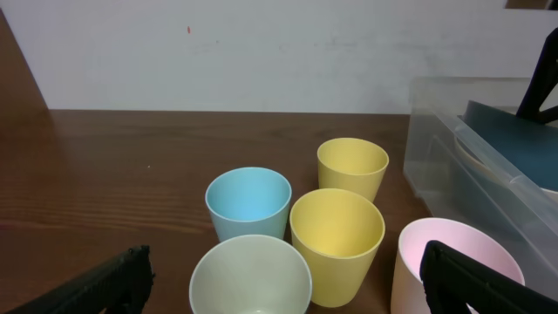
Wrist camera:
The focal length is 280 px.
Question: How far to the left or right of where the gripper is pointing is the pink cup at (x=452, y=232)? Report lengths in centimeters.
Answer: 13.7 cm to the right

Question: What is the depth gap between the gripper fingertips and the pink cup at (x=452, y=232), along the approach direction only? Report lengths in centimeters.
Answer: approximately 10.5 cm

Question: fingertips to the container at (x=475, y=191), forward component along the gripper's pointing direction only? Report lengths in centimeters.
Answer: approximately 13.7 cm

Question: For alignment with the container at (x=475, y=191), is a left correction of the hand required?
Answer: no

